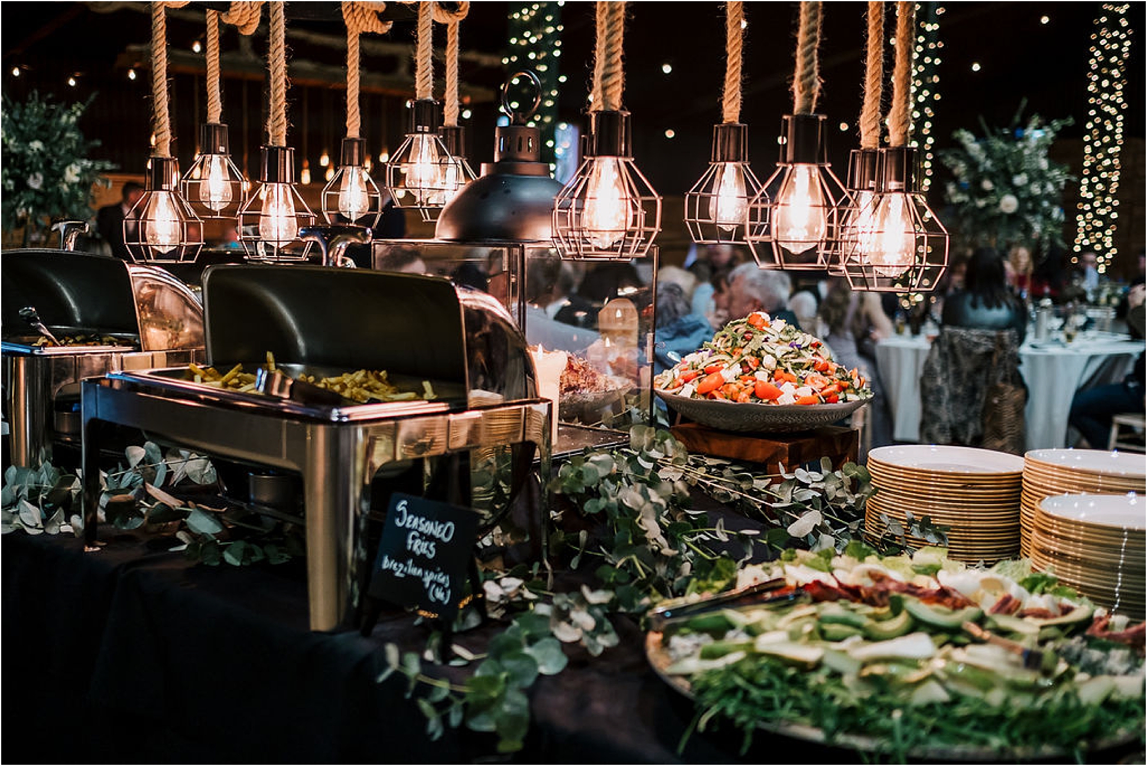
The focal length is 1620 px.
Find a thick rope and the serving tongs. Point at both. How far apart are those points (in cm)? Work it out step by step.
Thick rope: at (213, 69), depth ≈ 302.3 cm
Serving tongs: at (721, 603), depth ≈ 204.6 cm
Offset across the image ≈ 122.1 cm
Depth offset = 302.3 - 204.6 = 97.7 cm
Total distance = √(offset across the image² + depth offset²) = √(122.1² + 97.7²) = 156.4 cm
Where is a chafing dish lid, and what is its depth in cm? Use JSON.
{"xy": [334, 319], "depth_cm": 252.3}
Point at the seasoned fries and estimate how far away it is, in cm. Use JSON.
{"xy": [341, 383], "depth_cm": 238.9}
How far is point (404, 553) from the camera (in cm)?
209.4
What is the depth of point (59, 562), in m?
2.50
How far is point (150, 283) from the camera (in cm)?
309.5
